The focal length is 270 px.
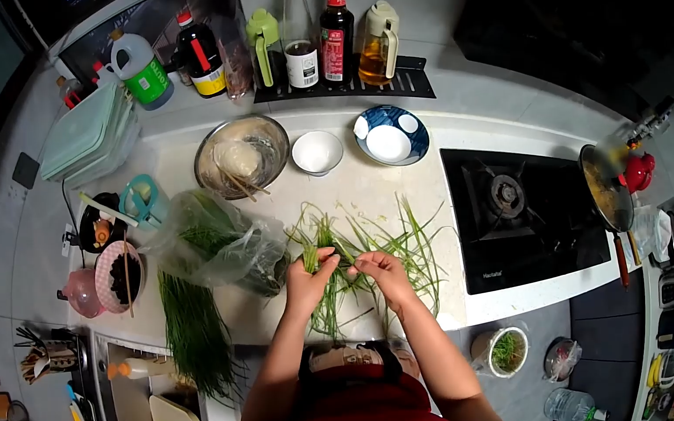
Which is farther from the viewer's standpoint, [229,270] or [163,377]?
[163,377]

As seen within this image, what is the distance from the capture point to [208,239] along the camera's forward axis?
58.7cm

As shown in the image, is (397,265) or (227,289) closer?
(397,265)

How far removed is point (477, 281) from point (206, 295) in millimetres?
703

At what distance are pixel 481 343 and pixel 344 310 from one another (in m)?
1.123

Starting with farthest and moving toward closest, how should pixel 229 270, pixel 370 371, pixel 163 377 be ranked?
pixel 163 377
pixel 229 270
pixel 370 371

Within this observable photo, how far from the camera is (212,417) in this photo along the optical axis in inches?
18.82

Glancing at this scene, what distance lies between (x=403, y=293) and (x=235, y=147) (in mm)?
565

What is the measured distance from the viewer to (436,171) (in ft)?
2.445

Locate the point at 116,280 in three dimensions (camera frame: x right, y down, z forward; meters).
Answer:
(-0.634, 0.190, 0.564)

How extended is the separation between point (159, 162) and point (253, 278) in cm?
58.5

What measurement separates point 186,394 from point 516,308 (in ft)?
3.569

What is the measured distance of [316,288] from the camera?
402 mm

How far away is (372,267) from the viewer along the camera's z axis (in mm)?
434

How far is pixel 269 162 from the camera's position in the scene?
736mm

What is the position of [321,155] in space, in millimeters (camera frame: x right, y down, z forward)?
(-41, -148, 710)

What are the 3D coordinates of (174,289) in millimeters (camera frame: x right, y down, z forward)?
(-400, 190, 554)

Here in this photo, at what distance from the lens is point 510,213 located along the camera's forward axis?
655 millimetres

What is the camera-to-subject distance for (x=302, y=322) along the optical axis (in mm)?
379

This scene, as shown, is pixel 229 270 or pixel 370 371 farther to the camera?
pixel 229 270

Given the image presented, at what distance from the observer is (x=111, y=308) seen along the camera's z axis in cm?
50.7

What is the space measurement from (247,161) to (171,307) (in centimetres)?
43.0

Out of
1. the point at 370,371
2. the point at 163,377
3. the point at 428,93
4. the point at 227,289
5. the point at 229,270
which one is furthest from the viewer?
the point at 163,377
